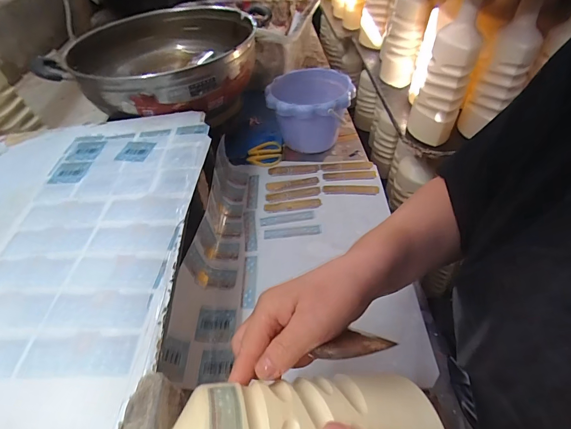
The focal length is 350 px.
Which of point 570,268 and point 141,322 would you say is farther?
point 141,322

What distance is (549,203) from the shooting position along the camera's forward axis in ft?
0.79

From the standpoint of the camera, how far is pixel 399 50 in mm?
760

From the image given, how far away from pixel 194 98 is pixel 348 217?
304 mm

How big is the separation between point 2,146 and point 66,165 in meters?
0.15

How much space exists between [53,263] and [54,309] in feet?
0.20

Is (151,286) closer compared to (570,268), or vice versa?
(570,268)

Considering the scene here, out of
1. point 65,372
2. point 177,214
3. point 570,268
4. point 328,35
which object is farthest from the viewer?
point 328,35

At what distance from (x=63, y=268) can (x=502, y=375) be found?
40.4 cm

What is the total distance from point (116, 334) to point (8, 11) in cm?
124.1

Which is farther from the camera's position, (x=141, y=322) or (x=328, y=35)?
(x=328, y=35)

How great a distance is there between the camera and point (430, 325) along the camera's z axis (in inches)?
16.44

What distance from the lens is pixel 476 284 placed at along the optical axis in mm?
289

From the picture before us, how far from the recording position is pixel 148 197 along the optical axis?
0.42 m

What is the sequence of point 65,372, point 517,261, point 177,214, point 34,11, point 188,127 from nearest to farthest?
1. point 517,261
2. point 65,372
3. point 177,214
4. point 188,127
5. point 34,11

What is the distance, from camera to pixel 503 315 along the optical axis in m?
0.26

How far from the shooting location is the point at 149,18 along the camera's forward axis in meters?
0.74

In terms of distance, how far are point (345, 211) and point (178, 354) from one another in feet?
1.05

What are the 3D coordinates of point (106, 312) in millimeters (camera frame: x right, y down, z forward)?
(-161, 88, 315)

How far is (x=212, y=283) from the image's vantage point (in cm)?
47.4

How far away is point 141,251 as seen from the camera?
1.186 feet

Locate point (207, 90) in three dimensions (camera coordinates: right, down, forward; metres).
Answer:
(-0.120, -0.190, 0.538)

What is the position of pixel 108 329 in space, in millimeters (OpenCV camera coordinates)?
(-154, 100, 304)
